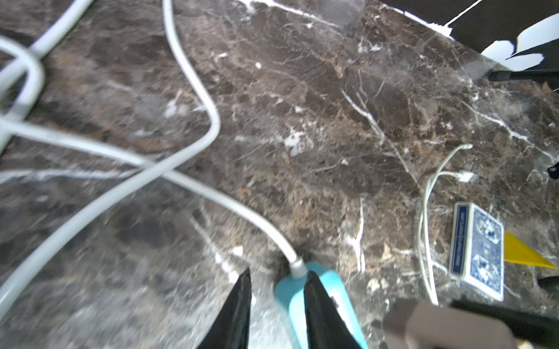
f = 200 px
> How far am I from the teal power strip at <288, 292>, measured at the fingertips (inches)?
About 2.7 in from the teal power strip at <288, 292>.
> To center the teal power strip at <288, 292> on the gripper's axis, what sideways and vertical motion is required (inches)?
The in-plane displacement from the gripper axis to the teal power strip at <288, 292> amounts to 0.4 in right and 2.3 in down.
